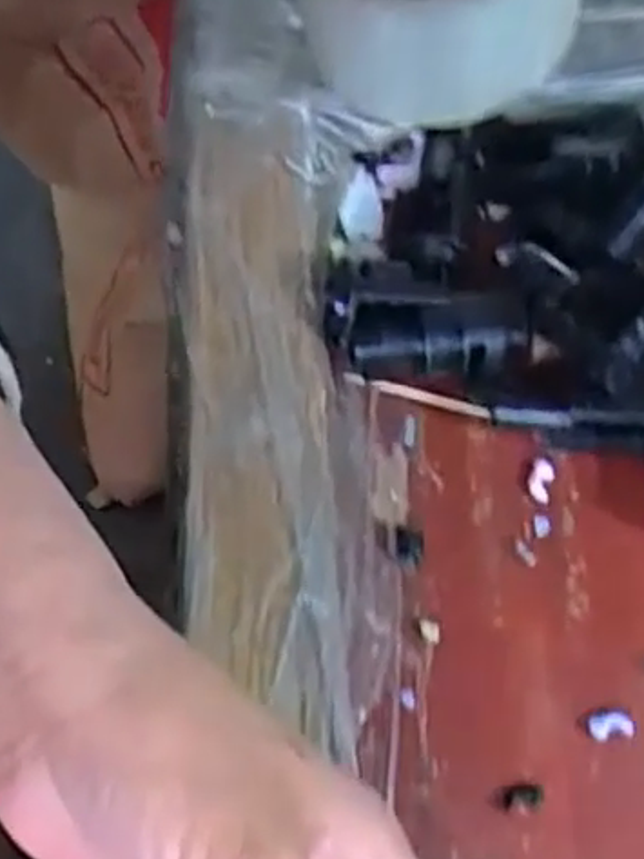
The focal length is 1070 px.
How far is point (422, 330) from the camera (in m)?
0.32
